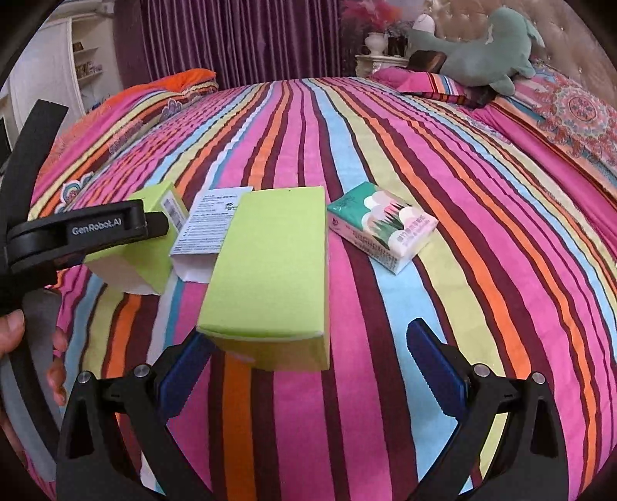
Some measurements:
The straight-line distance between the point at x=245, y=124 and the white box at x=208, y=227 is 13.7 inches.
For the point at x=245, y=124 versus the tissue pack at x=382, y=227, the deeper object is the point at x=245, y=124.
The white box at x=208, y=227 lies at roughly 5.9 inches from the camera.
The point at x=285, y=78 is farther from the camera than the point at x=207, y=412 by 73.9 inches.
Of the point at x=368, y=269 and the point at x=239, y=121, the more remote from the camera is the point at x=239, y=121.
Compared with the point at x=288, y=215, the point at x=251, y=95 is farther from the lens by 22.2 inches.
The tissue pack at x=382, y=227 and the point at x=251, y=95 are 31.3 inches apart.
